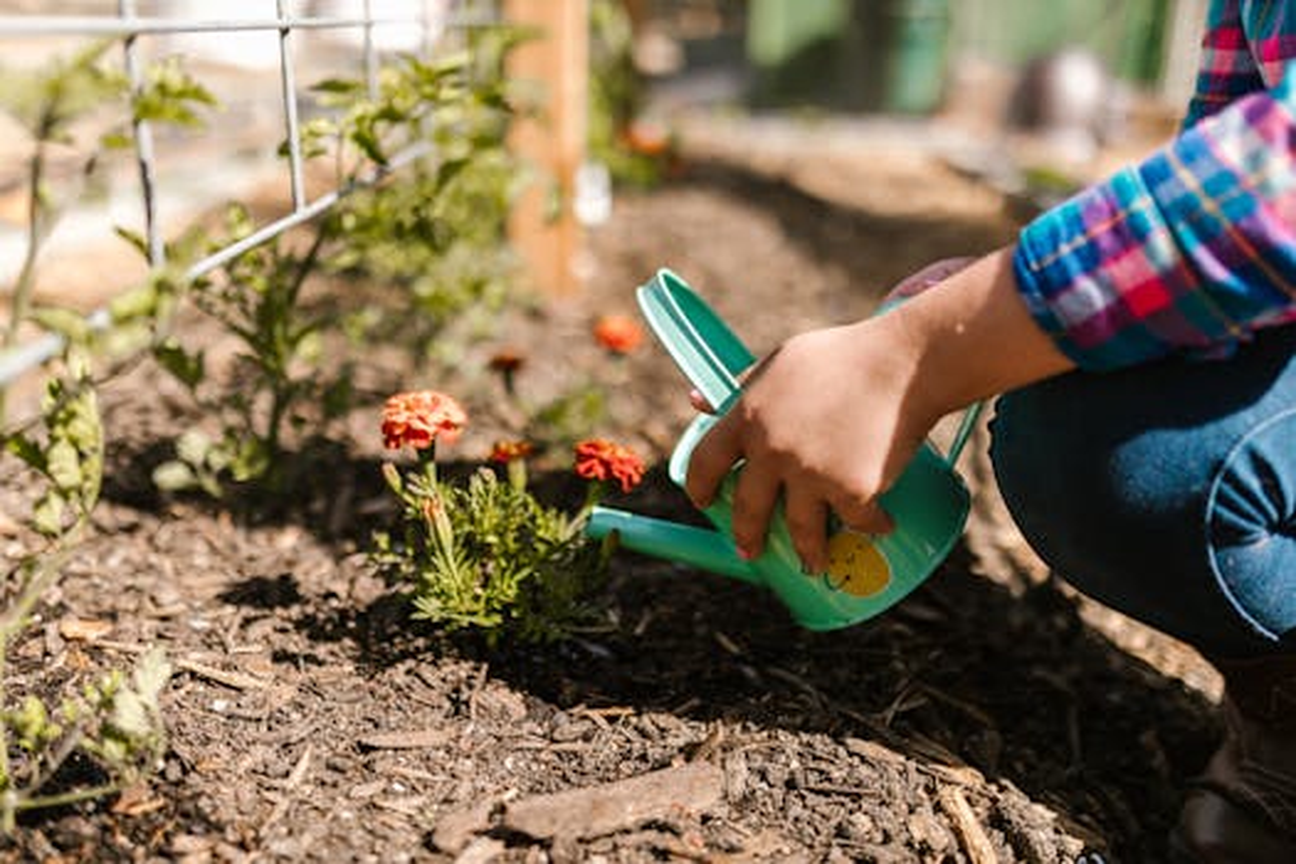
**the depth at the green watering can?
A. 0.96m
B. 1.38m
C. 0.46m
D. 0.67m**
A.

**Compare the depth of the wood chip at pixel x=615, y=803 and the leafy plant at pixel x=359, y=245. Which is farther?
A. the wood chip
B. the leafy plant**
B.

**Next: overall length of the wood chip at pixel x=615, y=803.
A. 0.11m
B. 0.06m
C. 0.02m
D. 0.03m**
A.

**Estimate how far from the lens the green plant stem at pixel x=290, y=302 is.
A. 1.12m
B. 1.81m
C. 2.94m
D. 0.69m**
A.

